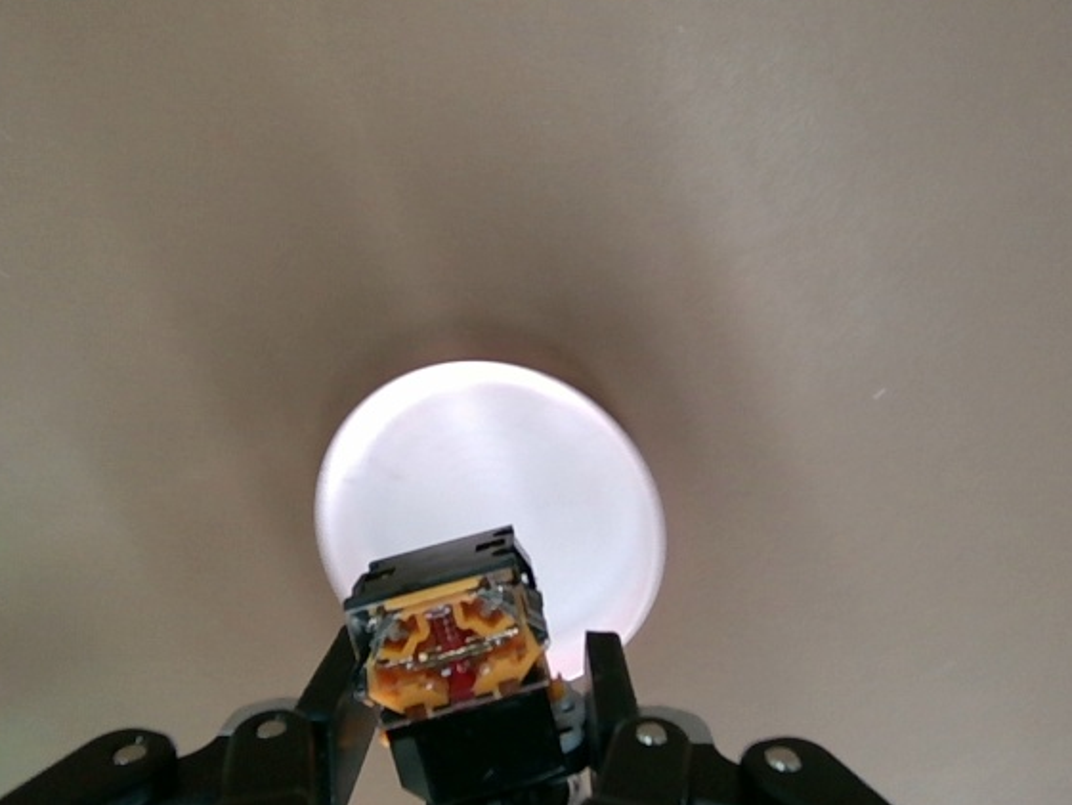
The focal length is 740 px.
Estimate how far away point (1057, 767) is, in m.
0.372
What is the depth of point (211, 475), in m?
0.428
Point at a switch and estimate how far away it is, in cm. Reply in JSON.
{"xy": [451, 647], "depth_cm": 13.3}
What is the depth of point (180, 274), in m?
0.404
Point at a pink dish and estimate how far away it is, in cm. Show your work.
Position in the image: (492, 501)
Edges: (329, 447), (664, 561)
Size in the image = √((664 - 329)² + (561 - 447)²) = 354 px
True size ≈ 18.4 cm
Depth = focal length × true size / size in the image = 740 × 18.4 / 354 = 38.5 cm
